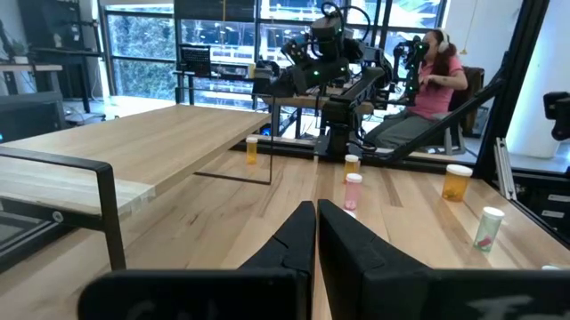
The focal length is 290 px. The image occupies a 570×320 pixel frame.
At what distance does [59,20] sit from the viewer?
11.278ft

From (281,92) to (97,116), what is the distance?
4047 millimetres

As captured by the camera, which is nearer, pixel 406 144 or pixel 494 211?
pixel 494 211

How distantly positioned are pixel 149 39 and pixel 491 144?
453.6cm

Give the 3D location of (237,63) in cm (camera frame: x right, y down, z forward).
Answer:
(-72.1, -141.8, 409.9)

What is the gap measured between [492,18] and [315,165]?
4.091 metres

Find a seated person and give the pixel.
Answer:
(436, 76)

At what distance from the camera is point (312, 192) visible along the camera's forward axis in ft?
1.880

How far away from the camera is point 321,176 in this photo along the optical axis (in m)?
0.653

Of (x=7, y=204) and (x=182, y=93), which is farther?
(x=182, y=93)

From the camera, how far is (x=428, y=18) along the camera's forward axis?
3.802m

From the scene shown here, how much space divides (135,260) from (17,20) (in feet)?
14.458

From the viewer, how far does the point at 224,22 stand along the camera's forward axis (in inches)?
155.46

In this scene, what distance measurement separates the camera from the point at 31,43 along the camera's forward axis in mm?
3334

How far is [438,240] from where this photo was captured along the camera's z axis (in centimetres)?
44.0

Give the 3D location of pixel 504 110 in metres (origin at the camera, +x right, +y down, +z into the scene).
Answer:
(0.495, -0.120, 0.652)

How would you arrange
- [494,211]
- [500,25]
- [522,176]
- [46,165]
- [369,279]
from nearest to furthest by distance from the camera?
[369,279], [46,165], [494,211], [522,176], [500,25]

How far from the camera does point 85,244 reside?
375mm
